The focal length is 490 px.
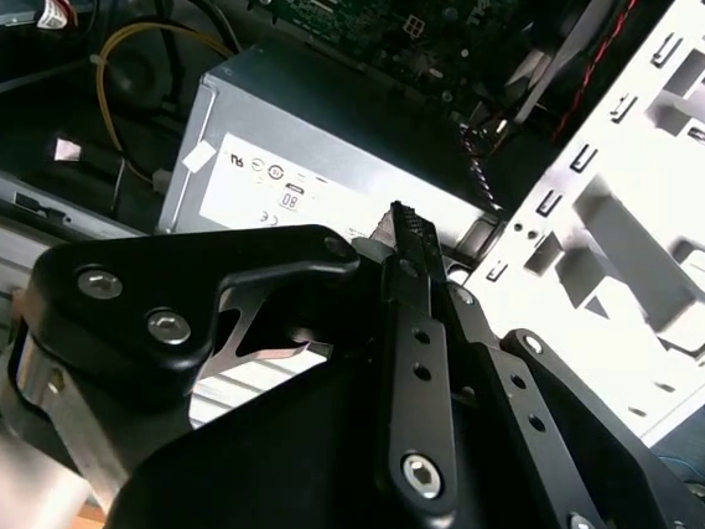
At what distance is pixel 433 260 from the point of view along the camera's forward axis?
0.140 m

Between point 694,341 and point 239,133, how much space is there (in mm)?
260

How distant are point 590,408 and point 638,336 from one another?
40.5 cm

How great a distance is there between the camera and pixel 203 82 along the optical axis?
0.197m

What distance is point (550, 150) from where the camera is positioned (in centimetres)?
19.9

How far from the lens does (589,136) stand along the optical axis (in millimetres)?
182

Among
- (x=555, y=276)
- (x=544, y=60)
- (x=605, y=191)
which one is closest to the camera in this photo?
(x=544, y=60)

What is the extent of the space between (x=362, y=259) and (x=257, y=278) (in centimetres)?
3.6

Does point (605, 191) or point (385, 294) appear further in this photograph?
point (605, 191)

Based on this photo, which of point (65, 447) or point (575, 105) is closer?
point (65, 447)

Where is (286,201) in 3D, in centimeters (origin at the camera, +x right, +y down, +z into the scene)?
(-2.9, -2.8, 22.1)

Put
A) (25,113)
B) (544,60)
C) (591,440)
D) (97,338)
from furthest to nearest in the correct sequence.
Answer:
(25,113) → (544,60) → (591,440) → (97,338)

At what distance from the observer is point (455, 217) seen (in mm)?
219

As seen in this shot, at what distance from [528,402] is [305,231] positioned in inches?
2.41

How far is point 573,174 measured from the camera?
0.624 feet

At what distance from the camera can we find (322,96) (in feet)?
0.805

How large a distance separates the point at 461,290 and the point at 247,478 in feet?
0.269

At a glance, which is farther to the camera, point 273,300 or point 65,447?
point 273,300

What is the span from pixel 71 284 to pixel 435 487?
62 mm

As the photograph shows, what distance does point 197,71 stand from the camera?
34.1cm

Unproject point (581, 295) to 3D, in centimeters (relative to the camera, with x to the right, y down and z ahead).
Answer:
(17.9, 2.4, 37.6)

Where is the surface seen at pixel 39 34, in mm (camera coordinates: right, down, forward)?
(-172, -126, 272)

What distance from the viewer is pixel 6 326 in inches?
19.62
